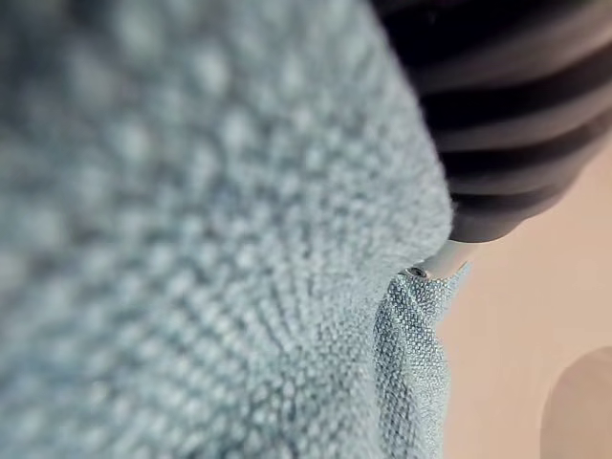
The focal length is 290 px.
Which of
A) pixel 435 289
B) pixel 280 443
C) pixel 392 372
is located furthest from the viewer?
pixel 435 289

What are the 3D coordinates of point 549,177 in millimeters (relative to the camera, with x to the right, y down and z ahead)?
(48, -12, 59)

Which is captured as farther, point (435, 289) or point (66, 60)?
point (435, 289)

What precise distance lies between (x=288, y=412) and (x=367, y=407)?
0.022m

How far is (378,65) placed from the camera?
0.140 ft

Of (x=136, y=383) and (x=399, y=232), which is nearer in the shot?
(x=136, y=383)

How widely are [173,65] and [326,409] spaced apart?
0.215 feet

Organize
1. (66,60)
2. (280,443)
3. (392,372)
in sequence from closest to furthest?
(66,60), (280,443), (392,372)

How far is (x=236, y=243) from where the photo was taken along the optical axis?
0.146ft

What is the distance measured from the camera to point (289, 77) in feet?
0.130

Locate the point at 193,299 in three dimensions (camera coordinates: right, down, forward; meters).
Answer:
(-0.018, 0.009, 0.043)

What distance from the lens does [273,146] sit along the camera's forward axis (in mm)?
43

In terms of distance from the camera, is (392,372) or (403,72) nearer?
(403,72)

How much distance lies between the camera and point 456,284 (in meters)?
0.124

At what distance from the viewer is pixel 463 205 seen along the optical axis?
0.072m

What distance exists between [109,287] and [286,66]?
1.47 inches

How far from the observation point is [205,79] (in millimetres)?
36

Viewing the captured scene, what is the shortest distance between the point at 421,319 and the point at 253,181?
8.3 cm

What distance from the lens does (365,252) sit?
0.061m

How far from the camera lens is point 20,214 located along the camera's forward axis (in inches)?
1.31

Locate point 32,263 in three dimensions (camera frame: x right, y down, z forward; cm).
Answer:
(-3.3, 0.3, 3.4)

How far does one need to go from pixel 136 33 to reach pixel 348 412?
7.4 cm

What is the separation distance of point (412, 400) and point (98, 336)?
80mm
